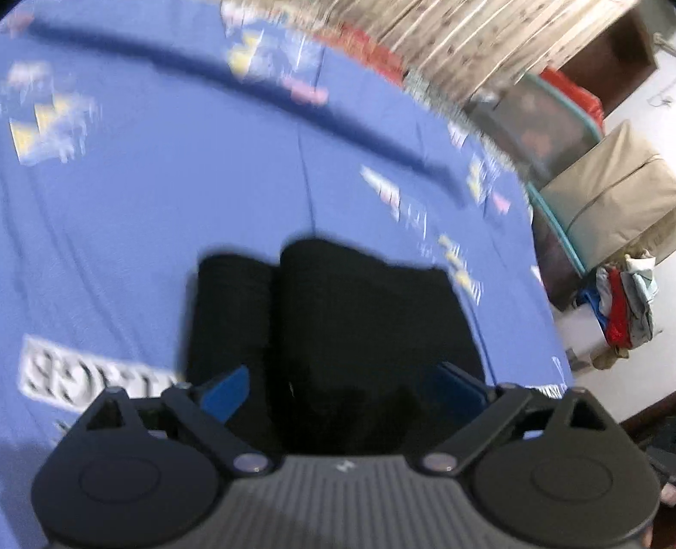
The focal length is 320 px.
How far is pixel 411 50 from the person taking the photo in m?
1.07

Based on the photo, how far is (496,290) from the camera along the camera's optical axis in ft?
1.73

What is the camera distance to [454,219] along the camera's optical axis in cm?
60.1

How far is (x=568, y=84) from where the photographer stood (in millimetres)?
876

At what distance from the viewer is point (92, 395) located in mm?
129

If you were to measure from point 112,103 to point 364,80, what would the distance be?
0.45 metres

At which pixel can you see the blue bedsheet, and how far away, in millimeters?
(144,203), 224 millimeters

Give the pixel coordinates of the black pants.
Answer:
(337,324)

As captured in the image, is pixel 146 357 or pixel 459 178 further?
pixel 459 178

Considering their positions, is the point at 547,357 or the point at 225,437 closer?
the point at 225,437

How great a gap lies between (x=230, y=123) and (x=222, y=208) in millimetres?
166

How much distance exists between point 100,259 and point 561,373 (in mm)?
756

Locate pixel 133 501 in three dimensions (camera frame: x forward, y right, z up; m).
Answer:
(0.039, -0.039, -0.042)

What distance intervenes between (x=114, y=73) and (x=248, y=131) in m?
0.22

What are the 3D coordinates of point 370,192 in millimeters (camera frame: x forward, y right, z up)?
(458, 47, 121)

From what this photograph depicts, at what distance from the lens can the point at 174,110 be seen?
31.7 centimetres

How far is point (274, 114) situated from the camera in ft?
1.46

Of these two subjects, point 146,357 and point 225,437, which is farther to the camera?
point 146,357

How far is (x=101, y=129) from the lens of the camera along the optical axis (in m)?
0.23

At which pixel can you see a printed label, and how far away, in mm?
[96,375], 137 mm
